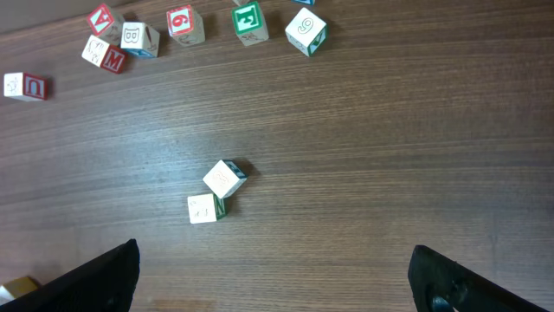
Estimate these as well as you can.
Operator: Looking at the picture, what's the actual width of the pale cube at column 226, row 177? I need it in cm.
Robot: I'd put it at 3.5 centimeters.
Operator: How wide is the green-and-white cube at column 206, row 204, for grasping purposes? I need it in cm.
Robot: Around 3.7 centimeters, I'd say.
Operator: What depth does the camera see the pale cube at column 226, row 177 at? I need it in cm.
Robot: I'd estimate 29.4 centimeters.
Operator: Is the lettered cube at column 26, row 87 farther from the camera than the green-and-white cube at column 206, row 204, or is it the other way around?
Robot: That's the lettered cube.
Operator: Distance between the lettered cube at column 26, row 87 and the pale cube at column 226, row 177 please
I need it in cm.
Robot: It comes to 29.5 centimeters.
